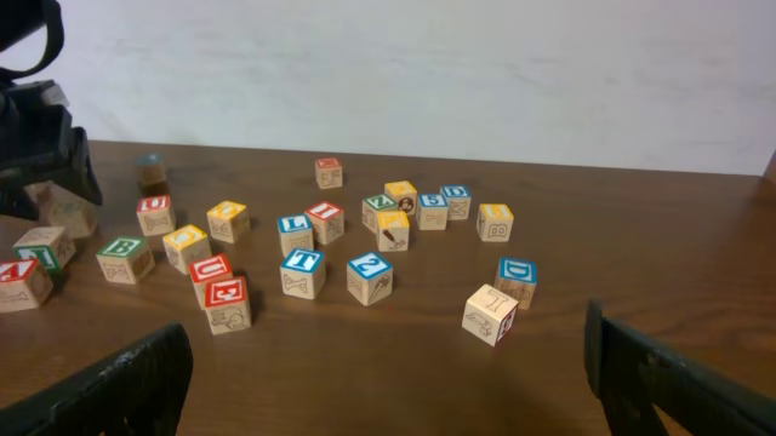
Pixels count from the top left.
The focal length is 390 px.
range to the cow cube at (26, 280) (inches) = 12.2
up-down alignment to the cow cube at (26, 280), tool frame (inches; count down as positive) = 4.1
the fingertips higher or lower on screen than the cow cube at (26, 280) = lower
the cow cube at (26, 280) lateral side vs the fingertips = left
